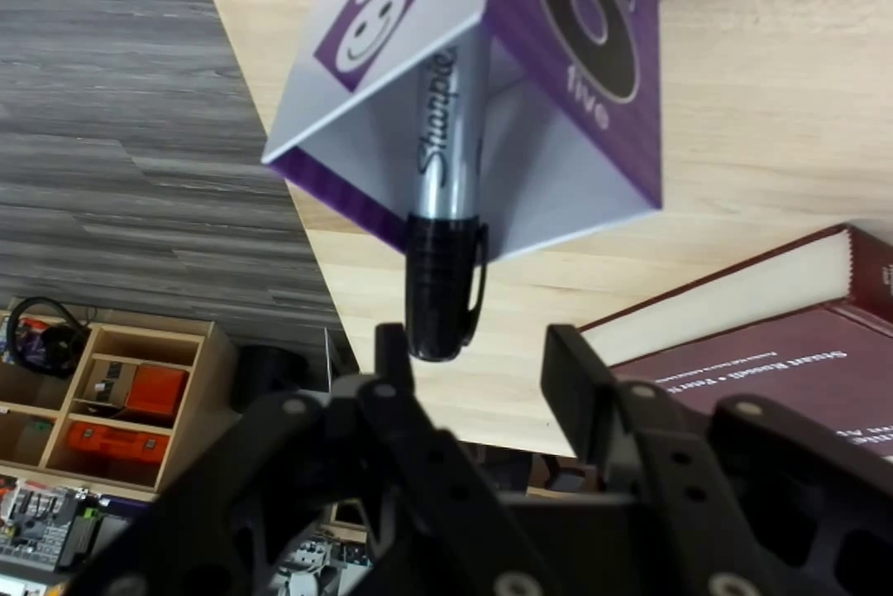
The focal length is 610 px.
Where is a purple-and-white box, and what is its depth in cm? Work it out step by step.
Pixel: (571, 154)
Endpoints: (272, 129), (660, 129)
Size in pixels = 660 − 272 = 388 px
Real size ≈ 11.2 cm
Distance from the camera = focal length × real size / size in pixels = 610 × 11.2 / 388 = 17.6 cm
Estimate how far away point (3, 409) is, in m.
3.994
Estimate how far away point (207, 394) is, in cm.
386.0
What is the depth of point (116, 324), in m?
3.892
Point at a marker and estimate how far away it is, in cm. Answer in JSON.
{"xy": [446, 230], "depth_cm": 18.4}
